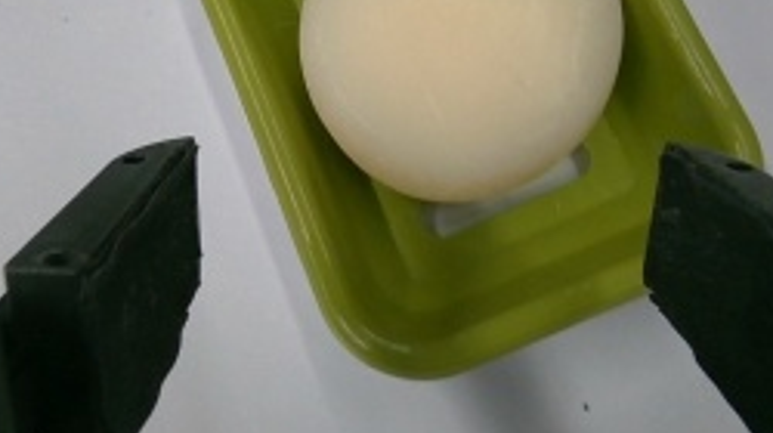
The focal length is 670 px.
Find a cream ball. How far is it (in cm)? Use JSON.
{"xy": [462, 17], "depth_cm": 12.8}
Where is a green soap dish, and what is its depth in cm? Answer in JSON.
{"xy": [434, 298], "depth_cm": 14.8}
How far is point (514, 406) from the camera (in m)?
0.157
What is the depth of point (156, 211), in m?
0.079
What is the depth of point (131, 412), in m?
0.074
